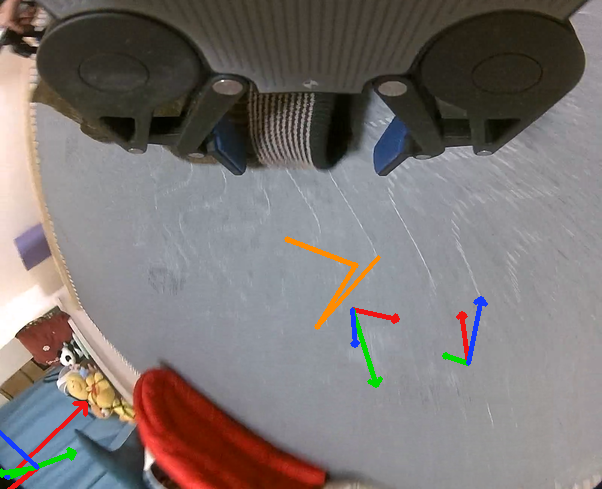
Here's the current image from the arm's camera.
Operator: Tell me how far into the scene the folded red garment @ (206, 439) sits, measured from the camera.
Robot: 55.3 centimetres
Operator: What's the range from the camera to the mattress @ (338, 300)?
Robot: 28.0 centimetres
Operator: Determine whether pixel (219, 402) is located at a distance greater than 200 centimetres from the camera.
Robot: no
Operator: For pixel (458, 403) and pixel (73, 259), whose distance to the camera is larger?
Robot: pixel (73, 259)
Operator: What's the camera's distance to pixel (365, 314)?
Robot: 27.1 centimetres
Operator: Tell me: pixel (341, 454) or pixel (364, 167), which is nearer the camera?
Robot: pixel (364, 167)
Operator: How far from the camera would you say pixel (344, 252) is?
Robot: 25.0 centimetres
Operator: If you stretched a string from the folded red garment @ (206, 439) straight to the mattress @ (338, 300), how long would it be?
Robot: 61.3 centimetres
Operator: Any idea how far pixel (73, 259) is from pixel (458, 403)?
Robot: 134.1 centimetres
